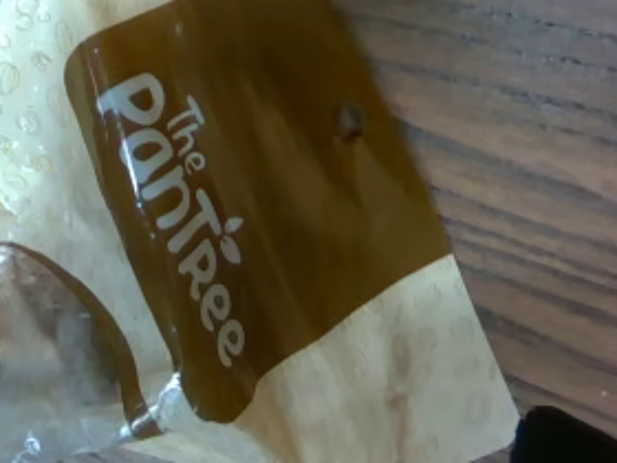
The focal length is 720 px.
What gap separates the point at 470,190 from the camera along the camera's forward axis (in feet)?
0.510

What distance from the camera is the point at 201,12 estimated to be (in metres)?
0.121

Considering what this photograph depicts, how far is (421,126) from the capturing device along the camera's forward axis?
0.153m

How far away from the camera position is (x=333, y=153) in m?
0.141

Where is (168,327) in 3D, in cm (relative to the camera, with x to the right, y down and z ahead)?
(-2.4, 1.6, 12.0)

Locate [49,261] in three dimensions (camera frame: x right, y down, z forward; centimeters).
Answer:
(-4.8, 0.6, 12.8)

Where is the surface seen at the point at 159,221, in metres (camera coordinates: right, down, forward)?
(-0.025, -0.002, 0.117)

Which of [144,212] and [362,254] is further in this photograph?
[362,254]

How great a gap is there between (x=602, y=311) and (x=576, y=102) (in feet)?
0.141

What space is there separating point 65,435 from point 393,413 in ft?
0.221

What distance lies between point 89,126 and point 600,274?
0.106 meters

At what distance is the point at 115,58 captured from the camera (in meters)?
0.111

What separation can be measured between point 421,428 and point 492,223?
4.6 centimetres

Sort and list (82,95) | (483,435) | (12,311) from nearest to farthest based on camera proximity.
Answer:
(82,95)
(12,311)
(483,435)

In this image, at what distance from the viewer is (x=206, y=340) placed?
12.3cm

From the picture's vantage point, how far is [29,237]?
129mm

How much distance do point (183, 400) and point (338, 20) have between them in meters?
0.081

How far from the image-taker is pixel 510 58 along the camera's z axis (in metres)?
0.149

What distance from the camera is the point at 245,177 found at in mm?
127

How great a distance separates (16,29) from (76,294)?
0.049 meters

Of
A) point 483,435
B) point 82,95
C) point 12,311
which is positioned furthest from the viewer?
point 483,435

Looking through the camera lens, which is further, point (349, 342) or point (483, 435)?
point (483, 435)

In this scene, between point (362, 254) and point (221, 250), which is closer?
point (221, 250)
